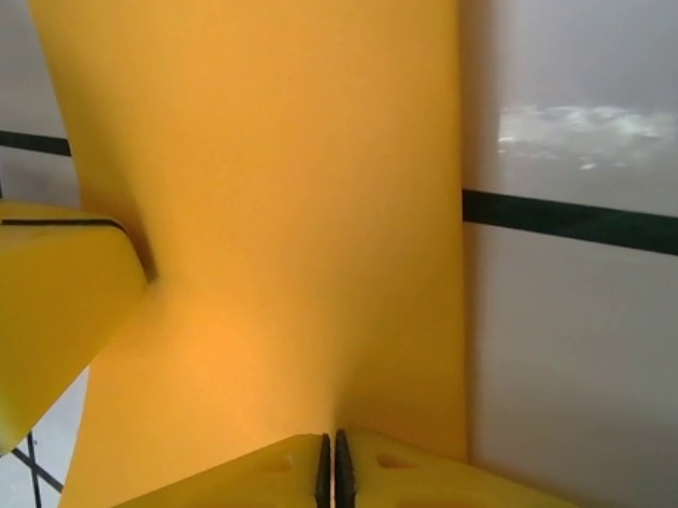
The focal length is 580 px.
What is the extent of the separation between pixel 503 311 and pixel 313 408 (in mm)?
37

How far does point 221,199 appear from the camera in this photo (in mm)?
95

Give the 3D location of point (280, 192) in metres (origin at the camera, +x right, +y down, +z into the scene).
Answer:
(-0.009, -0.009, 0.086)

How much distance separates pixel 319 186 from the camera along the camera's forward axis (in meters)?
0.08

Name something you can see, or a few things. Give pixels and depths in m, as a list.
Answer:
- paper (280,153): 0.085 m

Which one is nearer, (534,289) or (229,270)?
(534,289)

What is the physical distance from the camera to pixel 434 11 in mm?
67

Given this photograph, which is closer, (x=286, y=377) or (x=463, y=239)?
(x=463, y=239)

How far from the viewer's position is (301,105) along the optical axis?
0.08 metres

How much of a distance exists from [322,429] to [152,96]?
0.208ft

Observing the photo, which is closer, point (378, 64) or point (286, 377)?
point (378, 64)

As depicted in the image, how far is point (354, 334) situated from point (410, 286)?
1.3 centimetres

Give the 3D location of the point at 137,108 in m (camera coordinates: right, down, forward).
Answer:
(-0.036, -0.026, 0.103)

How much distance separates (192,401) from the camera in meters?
0.12

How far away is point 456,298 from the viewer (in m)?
0.07

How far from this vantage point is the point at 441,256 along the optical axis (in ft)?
0.24

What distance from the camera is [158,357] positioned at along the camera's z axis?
0.393ft

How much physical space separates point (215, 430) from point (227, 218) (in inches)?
1.74
